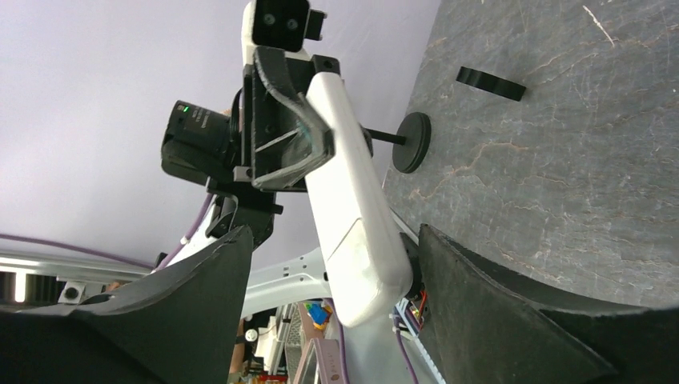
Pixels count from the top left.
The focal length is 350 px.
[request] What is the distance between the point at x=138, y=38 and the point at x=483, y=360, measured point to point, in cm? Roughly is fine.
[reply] 73 cm
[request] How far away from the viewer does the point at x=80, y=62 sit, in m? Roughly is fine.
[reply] 0.61 m
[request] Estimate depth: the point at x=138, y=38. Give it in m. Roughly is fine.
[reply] 0.61 m
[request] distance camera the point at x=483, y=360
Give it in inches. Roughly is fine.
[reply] 3 in
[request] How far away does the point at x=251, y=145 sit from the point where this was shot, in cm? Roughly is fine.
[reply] 25 cm
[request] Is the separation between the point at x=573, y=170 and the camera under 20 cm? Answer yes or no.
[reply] no
